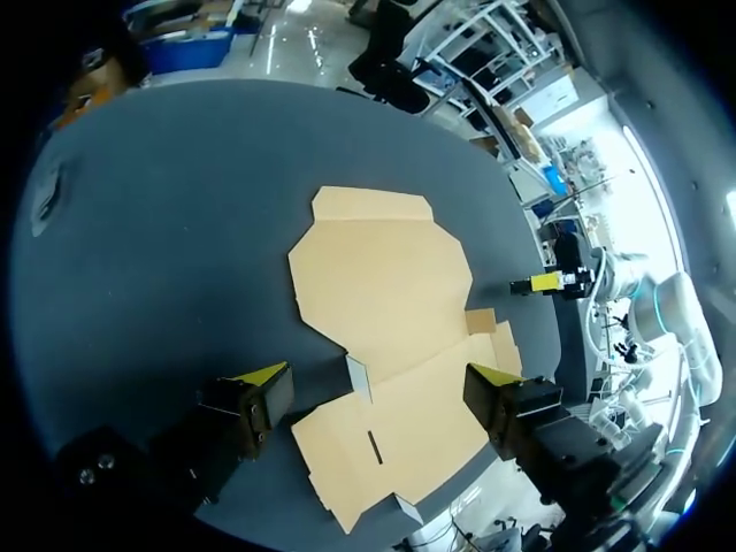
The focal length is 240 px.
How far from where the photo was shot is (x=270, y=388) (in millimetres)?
84

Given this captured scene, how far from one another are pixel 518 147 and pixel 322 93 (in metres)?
1.22

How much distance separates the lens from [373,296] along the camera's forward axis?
0.26m

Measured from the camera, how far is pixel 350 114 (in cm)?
32.9

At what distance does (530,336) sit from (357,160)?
49.2 cm

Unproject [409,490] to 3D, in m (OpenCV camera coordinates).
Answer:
(0.038, 0.251, 0.213)

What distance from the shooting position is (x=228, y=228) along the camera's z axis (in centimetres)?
19.2

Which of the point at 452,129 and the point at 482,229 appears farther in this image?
the point at 452,129

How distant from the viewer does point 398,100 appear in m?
1.21

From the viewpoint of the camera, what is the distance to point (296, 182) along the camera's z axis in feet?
0.80

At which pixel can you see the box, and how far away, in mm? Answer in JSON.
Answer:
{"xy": [385, 288], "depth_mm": 273}

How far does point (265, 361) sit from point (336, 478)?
0.14 meters

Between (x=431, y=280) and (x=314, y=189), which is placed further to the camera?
(x=431, y=280)

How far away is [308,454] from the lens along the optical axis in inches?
6.90

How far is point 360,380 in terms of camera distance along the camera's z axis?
20.1 cm

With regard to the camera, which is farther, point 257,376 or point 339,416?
point 339,416

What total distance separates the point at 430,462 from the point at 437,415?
0.218 feet

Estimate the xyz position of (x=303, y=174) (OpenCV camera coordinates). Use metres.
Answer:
(-0.088, -0.129, 0.252)
